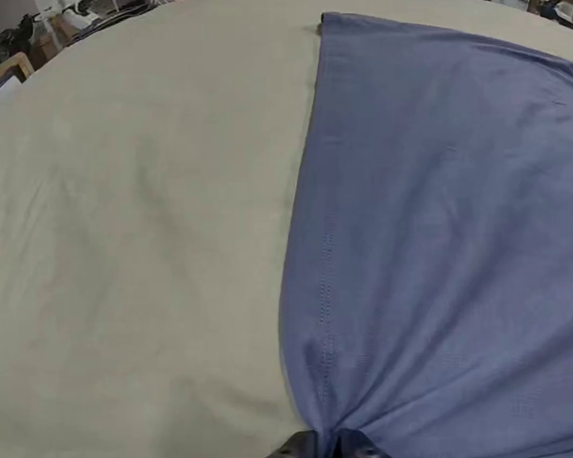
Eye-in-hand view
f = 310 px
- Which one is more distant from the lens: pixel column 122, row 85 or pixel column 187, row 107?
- In this photo, of pixel column 122, row 85 and pixel column 187, row 107, the more distant one is pixel column 122, row 85.
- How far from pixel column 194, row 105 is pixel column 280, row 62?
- The vector from pixel column 280, row 62 to pixel column 194, row 105 has a length of 10.2 centimeters.
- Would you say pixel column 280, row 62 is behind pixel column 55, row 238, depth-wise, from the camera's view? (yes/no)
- yes
